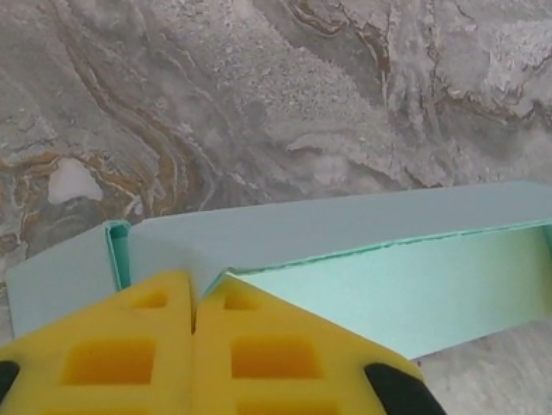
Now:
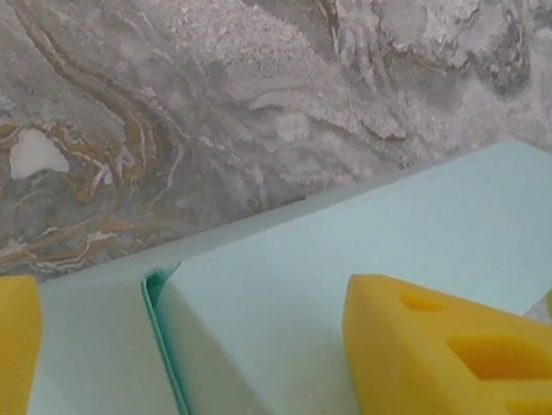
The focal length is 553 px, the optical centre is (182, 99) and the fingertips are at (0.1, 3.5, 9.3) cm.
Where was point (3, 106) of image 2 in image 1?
[47, 135]
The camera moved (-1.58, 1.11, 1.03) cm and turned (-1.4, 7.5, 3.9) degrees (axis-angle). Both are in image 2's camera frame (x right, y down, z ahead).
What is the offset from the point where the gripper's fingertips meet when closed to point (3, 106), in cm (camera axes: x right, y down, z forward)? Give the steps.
Same point in image 1: (47, 135)
Lens distortion: small
Corrected for the turn = (47, 135) rotated by (1.4, -7.5, -3.9) degrees = (-30, 135)
Shift in x = -30 − 3 = -33 px
Pixels from centre = -30 − 182 = -212 px
Depth = (focal length × move right − pixels from centre × move ahead) / shift = (553 × (-1.58) − (-212) × 1.03) / (-33) = (-873.74 − (-218.36)) / (-33) = -655.38 / (-33) = 19.9 cm
Right of the camera = (x − centre x) × depth / focal length = (3 − 182) × 19.9 / 553 = -6.4 cm
Down from the camera = (y − centre y) × depth / focal length = (106 − 99) × 19.9 / 553 = 0.3 cm
Offset = (right, down, depth) − fingertips = (-6.4, 0.3, 19.9) − (0.1, 3.5, 9.3) = (-6.5, -3.2, 10.6) cm
Between the fingers? no
